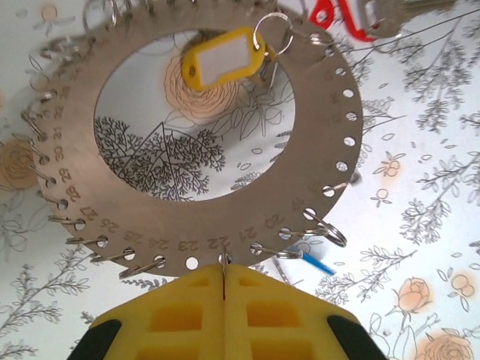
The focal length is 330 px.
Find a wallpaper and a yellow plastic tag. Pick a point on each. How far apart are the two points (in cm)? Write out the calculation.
Wallpaper: at (24, 293), depth ≈ 17.7 cm
Yellow plastic tag: at (226, 59), depth ≈ 15.4 cm
Gap in the image plane ≈ 16.1 cm
Depth gap = 17.7 - 15.4 = 2.3 cm
Total distance = √(gap in the image plane² + depth gap²) = √(16.1² + 2.3²) = 16.3 cm
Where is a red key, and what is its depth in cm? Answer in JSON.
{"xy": [321, 14], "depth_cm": 17.5}
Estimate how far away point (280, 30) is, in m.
0.15
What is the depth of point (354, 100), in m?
0.13
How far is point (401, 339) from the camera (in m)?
0.18
